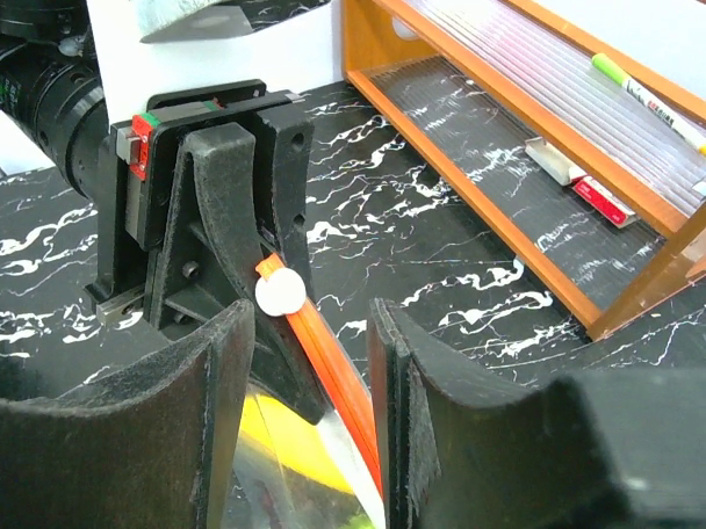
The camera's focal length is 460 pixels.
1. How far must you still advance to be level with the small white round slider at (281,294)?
10 mm
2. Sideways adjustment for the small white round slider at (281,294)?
11 mm to the left
